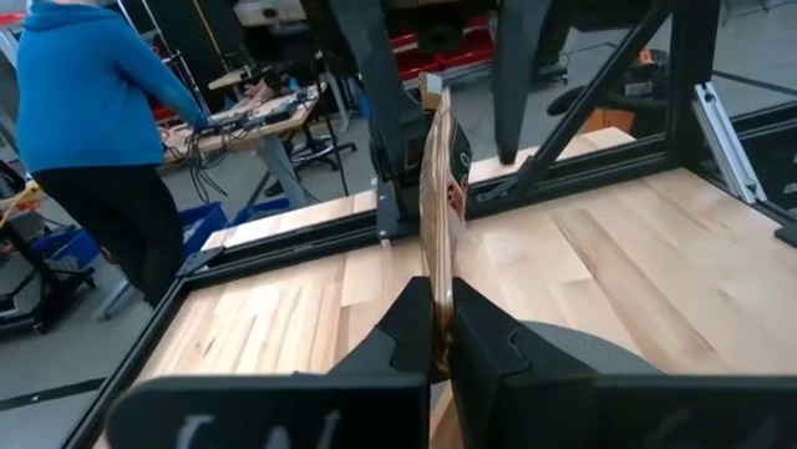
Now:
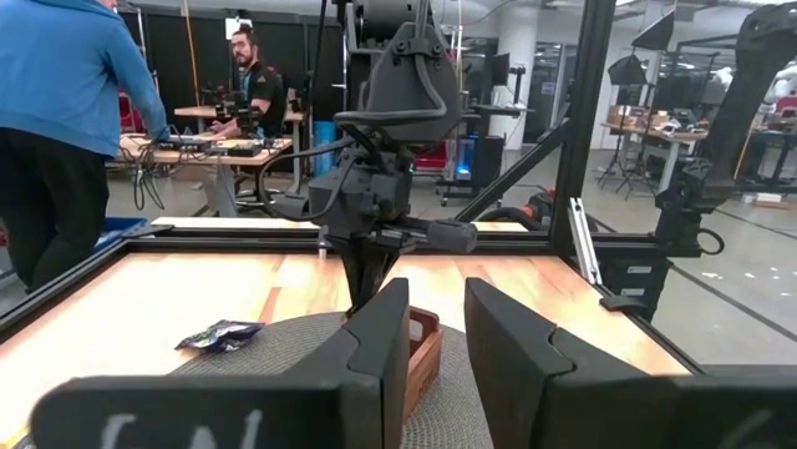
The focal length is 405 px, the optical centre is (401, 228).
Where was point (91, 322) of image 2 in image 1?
hidden
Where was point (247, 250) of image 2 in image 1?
[304, 257]
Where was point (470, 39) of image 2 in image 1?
out of view
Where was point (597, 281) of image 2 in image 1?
[758, 197]
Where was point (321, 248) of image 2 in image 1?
[383, 239]
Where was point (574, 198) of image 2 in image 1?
[702, 85]
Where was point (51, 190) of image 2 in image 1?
[125, 209]
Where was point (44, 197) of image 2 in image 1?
[123, 216]
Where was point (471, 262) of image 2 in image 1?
[569, 207]
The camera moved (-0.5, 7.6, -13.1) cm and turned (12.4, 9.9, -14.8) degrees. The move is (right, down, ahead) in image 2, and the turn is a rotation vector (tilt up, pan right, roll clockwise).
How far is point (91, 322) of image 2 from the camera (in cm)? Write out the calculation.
In image 1: hidden, so can't triangulate
Depth ≈ 45.5 cm
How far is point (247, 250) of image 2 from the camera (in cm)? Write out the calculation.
In image 1: (304, 257)
Lens distortion: small
With the camera's turn undone = (304, 257) rotated by (-12.4, -9.9, 14.8) degrees = (205, 313)
Disparity in y = 313 - 250 = 63 px
Pixels from centre = 313 - 228 = 85 px
Depth = (focal length · move down - pixels from centre · move ahead) / disparity = (405 · 7.6 - 85 · (-13.1)) / 63 = (3078 - (-1113.5)) / 63 = 4191.5 / 63 = 66.5 cm
